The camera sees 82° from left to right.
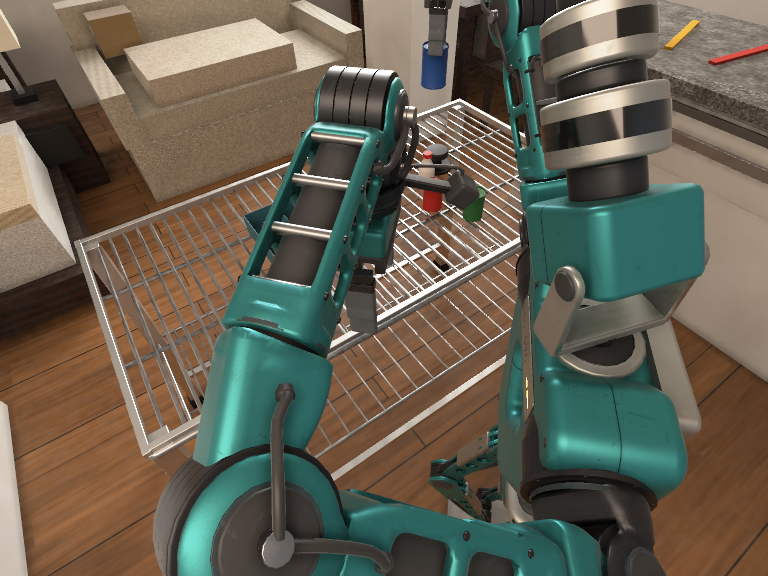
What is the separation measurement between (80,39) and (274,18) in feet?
4.030

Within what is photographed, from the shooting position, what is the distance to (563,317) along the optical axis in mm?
396

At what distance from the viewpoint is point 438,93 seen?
288.3cm

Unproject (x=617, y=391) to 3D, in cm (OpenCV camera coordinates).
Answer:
(21.4, 9.5, 40.4)

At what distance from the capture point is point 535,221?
1.397 ft

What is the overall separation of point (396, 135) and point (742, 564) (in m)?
1.790

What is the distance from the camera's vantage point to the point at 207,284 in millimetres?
2208

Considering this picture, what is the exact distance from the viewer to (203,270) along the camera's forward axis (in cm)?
227.4

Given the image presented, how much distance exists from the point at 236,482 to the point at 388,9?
9.580ft

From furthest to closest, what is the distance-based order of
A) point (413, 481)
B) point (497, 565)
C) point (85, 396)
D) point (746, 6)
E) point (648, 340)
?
1. point (746, 6)
2. point (85, 396)
3. point (413, 481)
4. point (648, 340)
5. point (497, 565)

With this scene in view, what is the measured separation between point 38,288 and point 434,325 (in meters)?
1.742

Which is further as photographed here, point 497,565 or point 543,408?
point 543,408

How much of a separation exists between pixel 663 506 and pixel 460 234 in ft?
4.849

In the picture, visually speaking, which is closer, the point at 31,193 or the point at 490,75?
the point at 31,193

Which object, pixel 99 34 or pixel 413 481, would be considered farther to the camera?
pixel 99 34

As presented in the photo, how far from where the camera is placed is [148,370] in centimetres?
188.3

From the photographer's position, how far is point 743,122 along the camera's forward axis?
1454 millimetres

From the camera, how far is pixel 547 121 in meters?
0.379

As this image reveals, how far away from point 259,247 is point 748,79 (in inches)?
76.35

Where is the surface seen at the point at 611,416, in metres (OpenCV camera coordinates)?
(0.200, 0.113, 0.388)

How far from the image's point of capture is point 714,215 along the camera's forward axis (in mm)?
1657

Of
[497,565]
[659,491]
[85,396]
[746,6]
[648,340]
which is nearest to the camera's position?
[497,565]

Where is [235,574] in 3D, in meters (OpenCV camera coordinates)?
(-0.065, 0.125, 0.193)
